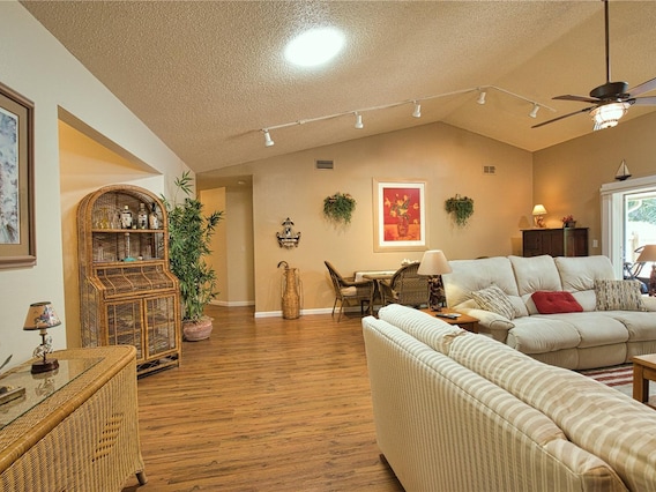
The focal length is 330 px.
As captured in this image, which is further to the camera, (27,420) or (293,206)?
(293,206)

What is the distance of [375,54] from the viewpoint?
3227mm

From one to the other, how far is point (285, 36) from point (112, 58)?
1206 millimetres

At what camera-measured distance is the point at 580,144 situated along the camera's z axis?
19.3 ft

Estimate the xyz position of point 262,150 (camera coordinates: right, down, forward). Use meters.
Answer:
(-1.06, -1.56, 5.44)

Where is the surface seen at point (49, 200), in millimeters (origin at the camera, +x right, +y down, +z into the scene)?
(-1490, -245, 1797)

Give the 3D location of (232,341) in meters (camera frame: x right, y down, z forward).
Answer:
(-1.29, 1.29, 4.53)

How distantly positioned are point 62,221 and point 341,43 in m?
3.07

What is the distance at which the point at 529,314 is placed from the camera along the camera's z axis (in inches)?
138

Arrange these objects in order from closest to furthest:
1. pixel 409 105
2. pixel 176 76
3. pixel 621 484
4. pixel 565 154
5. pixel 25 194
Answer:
pixel 621 484 < pixel 25 194 < pixel 176 76 < pixel 409 105 < pixel 565 154

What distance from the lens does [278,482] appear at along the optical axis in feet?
5.90

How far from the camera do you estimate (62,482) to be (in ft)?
3.68

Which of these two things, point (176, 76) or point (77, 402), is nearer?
point (77, 402)

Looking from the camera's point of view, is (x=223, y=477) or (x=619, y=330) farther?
(x=619, y=330)

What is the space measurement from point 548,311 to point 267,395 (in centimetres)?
296

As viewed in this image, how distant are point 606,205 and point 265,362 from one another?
19.2 ft

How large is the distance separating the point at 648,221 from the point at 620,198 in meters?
1.39

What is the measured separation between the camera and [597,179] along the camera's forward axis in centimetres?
559

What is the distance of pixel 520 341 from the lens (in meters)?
2.84

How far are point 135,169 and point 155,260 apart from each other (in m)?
1.05

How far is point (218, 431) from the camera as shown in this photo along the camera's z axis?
7.57 ft

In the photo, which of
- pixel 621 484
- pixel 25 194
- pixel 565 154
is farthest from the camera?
pixel 565 154

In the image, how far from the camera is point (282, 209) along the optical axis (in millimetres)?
6028
